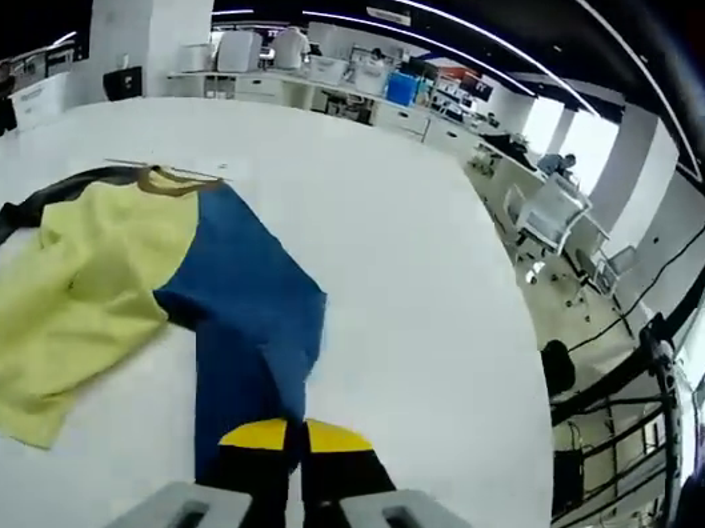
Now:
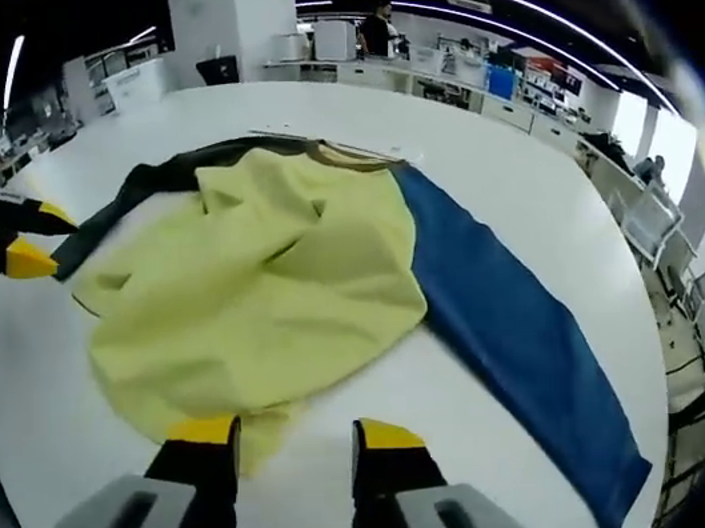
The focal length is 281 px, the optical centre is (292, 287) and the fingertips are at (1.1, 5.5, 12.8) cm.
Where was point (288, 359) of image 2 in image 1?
[65, 362]
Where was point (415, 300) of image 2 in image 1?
[152, 312]
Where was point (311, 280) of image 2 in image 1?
[92, 300]
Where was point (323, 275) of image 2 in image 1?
[99, 296]
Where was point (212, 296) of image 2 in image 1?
[29, 318]
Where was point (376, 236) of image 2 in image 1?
[127, 262]
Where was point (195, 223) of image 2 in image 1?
[31, 258]
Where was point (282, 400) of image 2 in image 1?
[57, 392]
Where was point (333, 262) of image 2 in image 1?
[104, 285]
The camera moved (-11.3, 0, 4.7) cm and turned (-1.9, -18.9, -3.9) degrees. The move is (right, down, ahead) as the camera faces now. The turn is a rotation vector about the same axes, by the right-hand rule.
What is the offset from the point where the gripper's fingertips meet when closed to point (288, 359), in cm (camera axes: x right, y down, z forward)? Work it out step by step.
Match in image 1: (65, 362)
Lens distortion: too large to triangulate
Estimated depth ≈ 15.7 cm
Right of the camera = (x - centre x) × depth / focal length = (288 - 292) × 15.7 / 281 = -0.2 cm
Down from the camera = (y - centre y) × depth / focal length = (359 - 287) × 15.7 / 281 = 4.0 cm
Offset = (right, down, depth) - fingertips = (-0.2, 4.0, 15.7) - (1.1, 5.5, 12.8) = (-1.3, -1.5, 2.9) cm
Between the fingers? no
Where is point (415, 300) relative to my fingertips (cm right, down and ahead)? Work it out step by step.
Match in image 1: (152, 312)
Lens distortion: too large to triangulate
Estimated depth ≈ 16.6 cm
Right of the camera ≈ 7.8 cm
Down from the camera ≈ 0.8 cm
Offset = (right, down, depth) - fingertips = (7.8, 0.8, 16.6) - (1.1, 5.5, 12.8) = (6.7, -4.7, 3.8) cm
Between the fingers? no
